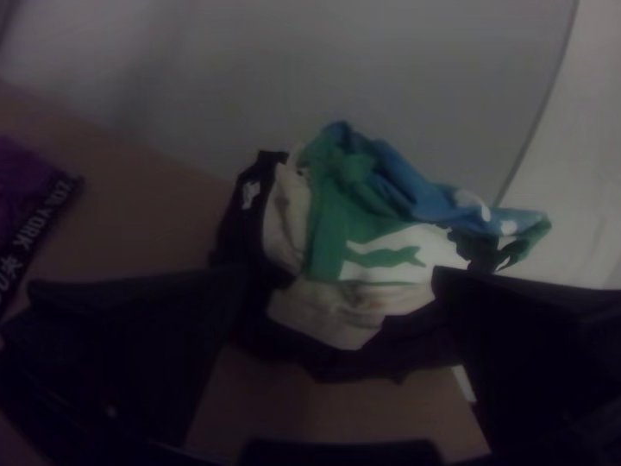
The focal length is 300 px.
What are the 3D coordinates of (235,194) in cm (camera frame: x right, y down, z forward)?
(-8.5, -4.2, 32.4)

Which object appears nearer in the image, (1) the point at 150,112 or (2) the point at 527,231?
(2) the point at 527,231

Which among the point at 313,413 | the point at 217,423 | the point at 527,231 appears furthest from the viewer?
the point at 527,231

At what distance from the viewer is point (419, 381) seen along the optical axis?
288mm

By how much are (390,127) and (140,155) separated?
0.548 meters

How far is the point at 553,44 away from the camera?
1.629ft

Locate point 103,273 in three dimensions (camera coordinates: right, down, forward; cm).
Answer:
(-20.5, 4.7, 24.0)

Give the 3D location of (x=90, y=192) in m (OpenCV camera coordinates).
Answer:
(-0.308, -0.043, 0.326)

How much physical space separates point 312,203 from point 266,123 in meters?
0.479

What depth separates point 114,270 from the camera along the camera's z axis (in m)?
0.252

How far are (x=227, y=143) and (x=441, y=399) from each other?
0.646 m

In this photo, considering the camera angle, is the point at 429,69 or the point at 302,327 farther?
the point at 429,69

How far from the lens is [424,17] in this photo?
512 millimetres

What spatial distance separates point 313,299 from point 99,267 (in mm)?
217

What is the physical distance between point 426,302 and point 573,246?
3.405 ft

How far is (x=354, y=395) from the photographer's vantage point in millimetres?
247

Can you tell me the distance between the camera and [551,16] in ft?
1.494

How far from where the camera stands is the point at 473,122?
62.7 cm

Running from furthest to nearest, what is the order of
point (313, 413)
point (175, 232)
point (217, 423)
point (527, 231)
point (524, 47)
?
1. point (524, 47)
2. point (175, 232)
3. point (527, 231)
4. point (313, 413)
5. point (217, 423)

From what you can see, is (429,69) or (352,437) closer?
(352,437)

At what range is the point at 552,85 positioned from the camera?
0.554 m

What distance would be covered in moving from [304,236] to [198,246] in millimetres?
193

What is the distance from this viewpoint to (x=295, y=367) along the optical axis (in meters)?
0.255
